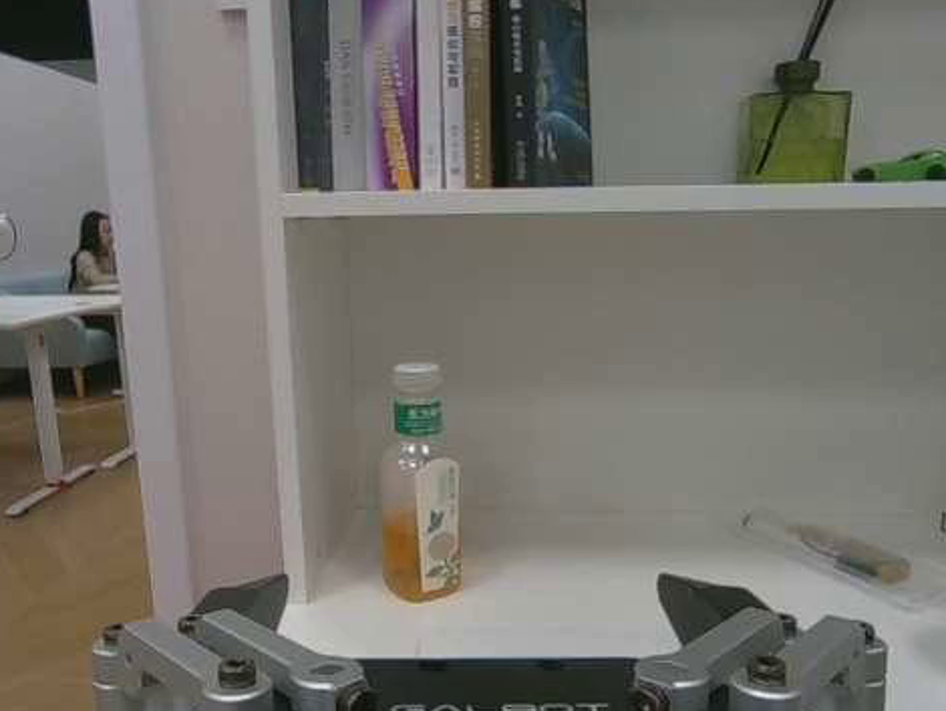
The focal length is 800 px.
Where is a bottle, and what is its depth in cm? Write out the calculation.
Location: (419, 478)
Edge pixels: (419, 363), (419, 601)
Span in the image = 601 - 363 = 238 px
Actual span ≈ 20.5 cm
Depth = focal length × actual span / span in the image = 800 × 20.5 / 238 = 68.9 cm
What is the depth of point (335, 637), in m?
0.64
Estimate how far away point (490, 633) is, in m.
0.63
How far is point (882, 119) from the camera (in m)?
0.77
